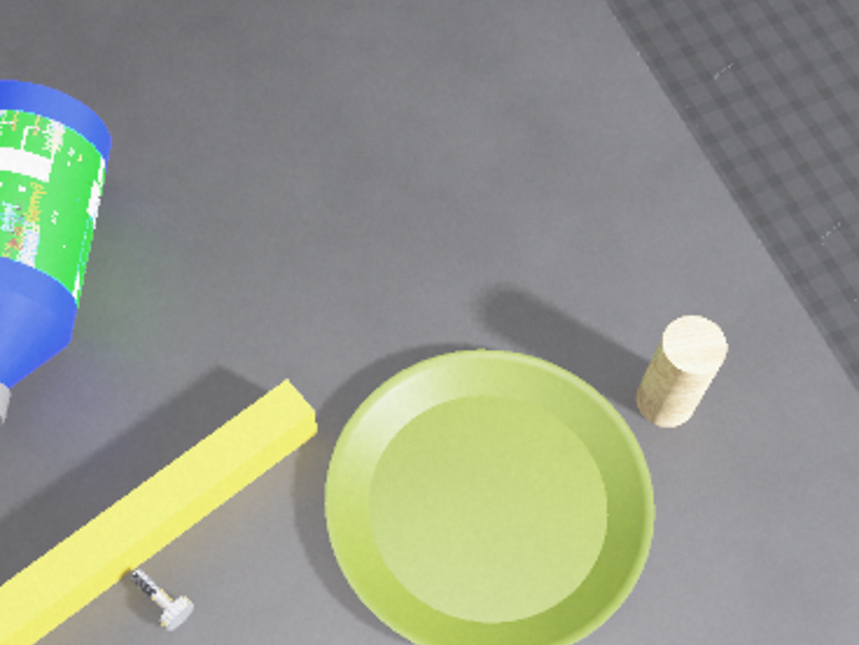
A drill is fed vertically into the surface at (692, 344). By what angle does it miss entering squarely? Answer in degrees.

0 deg.

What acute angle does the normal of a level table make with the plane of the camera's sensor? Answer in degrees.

63 deg.

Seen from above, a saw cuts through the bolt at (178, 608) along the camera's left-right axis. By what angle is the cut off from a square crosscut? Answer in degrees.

53 deg.

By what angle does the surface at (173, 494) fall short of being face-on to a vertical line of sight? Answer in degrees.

1 deg.

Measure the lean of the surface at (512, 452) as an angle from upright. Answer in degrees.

90 deg.

